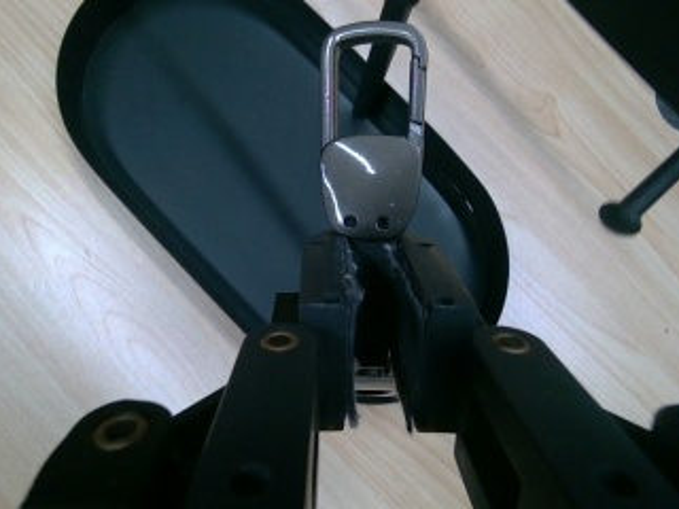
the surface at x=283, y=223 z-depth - 27.8 centimeters
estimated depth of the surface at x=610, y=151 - 30.7 centimeters
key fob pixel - x=370, y=181
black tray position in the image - x=145, y=117
